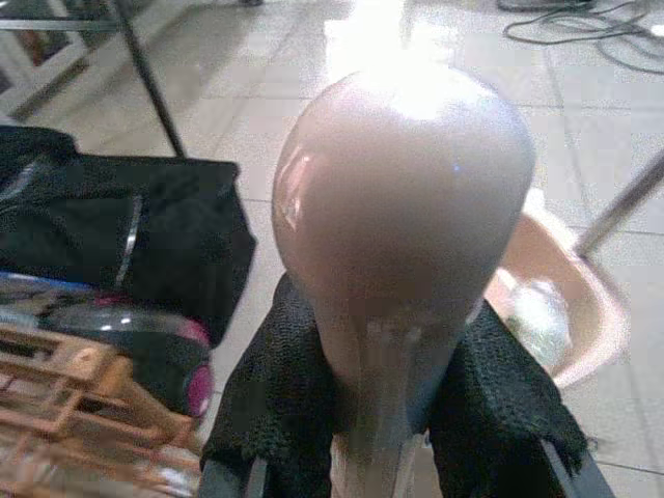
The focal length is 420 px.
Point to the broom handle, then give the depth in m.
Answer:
(399, 209), 0.052 m

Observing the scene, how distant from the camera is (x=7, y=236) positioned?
1.986 ft

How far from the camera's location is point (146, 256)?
0.64 metres

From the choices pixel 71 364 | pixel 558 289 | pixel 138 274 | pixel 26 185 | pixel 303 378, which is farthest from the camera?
pixel 26 185

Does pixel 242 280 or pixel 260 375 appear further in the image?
pixel 242 280

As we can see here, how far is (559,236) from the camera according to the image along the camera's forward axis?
0.46 m

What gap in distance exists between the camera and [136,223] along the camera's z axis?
65.2 cm

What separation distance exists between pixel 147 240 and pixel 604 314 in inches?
23.79

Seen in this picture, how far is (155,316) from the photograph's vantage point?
657mm

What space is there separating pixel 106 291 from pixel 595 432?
809mm

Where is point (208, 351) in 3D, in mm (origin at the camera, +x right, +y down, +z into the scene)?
(-230, 182, 759)

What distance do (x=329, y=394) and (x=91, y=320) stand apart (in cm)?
64.8

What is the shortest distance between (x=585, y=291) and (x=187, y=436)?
0.48 meters

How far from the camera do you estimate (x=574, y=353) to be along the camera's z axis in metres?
0.41

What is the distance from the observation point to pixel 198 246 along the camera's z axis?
673 millimetres

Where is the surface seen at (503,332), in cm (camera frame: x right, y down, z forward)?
(2.7, 1.3, 6.7)

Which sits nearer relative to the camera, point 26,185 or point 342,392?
point 342,392

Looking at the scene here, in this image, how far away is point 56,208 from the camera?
2.125 feet
